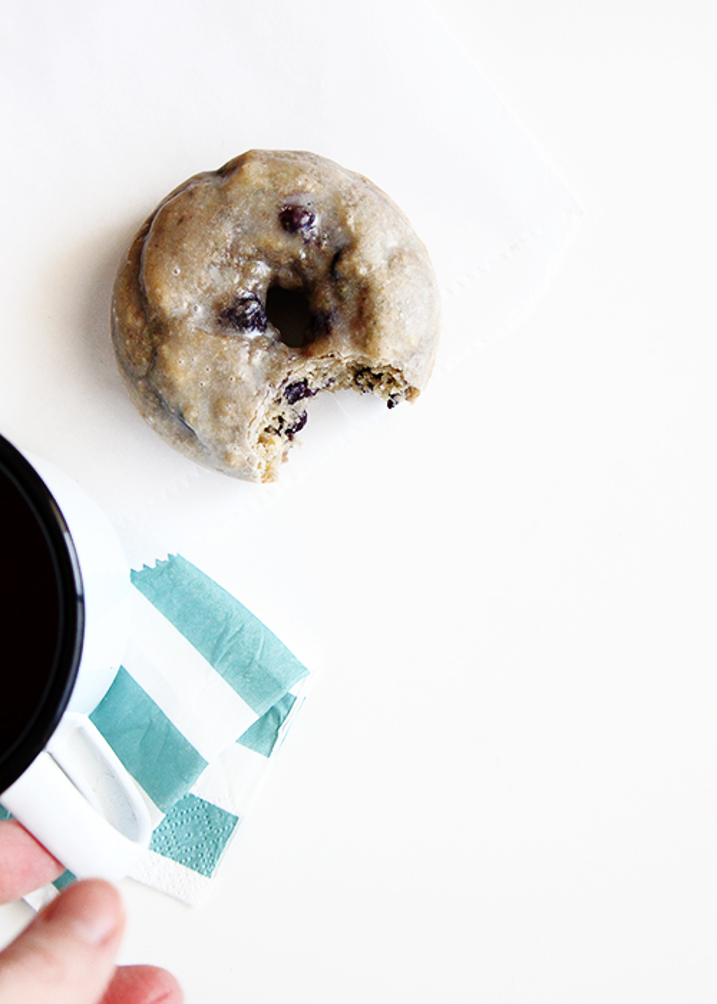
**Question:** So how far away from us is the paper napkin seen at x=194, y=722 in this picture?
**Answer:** About 28.0 cm.

